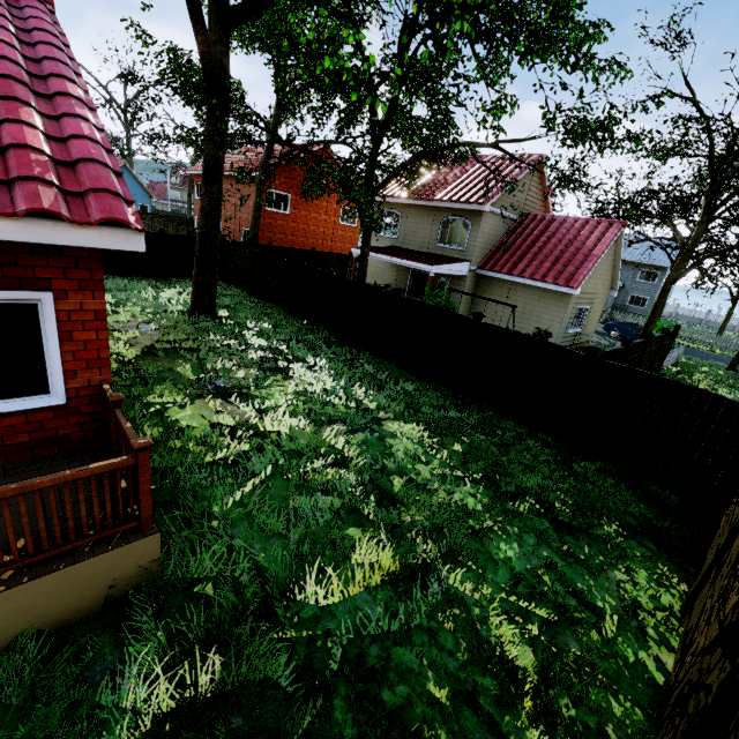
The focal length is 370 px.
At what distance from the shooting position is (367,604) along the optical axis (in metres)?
4.37

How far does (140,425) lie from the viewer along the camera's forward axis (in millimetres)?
6984

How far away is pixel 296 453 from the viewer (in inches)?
277

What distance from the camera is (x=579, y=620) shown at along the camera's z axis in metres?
4.68

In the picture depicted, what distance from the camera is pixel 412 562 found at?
5.05 meters

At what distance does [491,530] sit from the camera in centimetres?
590

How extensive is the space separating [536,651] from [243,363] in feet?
30.2

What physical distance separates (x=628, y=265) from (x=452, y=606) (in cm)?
5283

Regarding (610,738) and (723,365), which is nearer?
(610,738)

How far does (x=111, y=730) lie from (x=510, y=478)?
21.0 ft

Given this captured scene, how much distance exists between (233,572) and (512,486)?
4.93 metres

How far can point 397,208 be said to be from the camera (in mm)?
22609

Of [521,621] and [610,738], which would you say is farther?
[521,621]

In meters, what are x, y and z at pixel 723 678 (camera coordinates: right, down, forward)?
(2.46, 2.15, 2.57)

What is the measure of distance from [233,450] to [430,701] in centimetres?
464

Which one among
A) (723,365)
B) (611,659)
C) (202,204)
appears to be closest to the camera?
(611,659)

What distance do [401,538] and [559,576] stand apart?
226 centimetres

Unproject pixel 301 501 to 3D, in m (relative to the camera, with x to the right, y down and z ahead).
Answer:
(-1.06, 2.08, 5.82)

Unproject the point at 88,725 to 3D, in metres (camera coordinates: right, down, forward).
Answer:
(-2.23, 2.82, 2.93)

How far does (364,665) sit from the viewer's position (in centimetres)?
376

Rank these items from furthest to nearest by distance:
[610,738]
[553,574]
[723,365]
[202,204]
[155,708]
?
[723,365], [202,204], [553,574], [610,738], [155,708]

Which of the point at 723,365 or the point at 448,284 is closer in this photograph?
the point at 448,284

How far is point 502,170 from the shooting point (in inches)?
790
